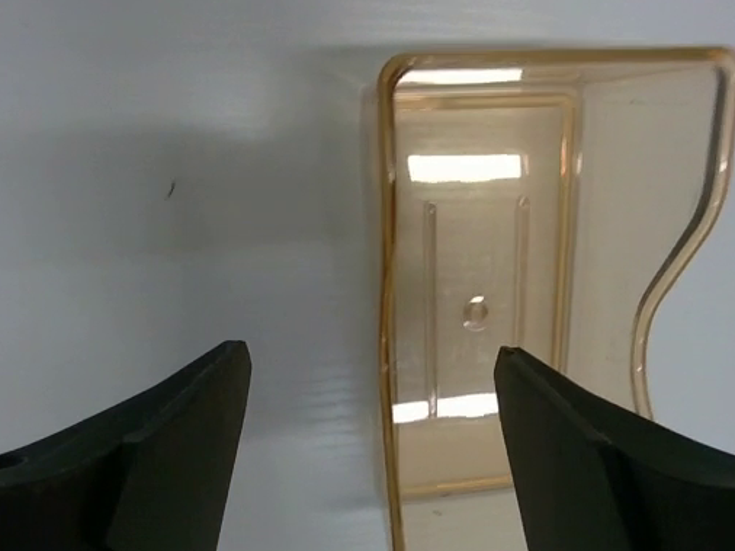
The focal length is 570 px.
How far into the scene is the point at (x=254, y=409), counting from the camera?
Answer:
About 20cm
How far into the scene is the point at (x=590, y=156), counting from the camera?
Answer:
About 19cm
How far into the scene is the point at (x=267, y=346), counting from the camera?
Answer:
About 19cm
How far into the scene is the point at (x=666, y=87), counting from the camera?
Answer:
About 19cm
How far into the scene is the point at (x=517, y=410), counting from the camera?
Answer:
About 13cm
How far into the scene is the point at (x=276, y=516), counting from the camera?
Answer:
About 21cm
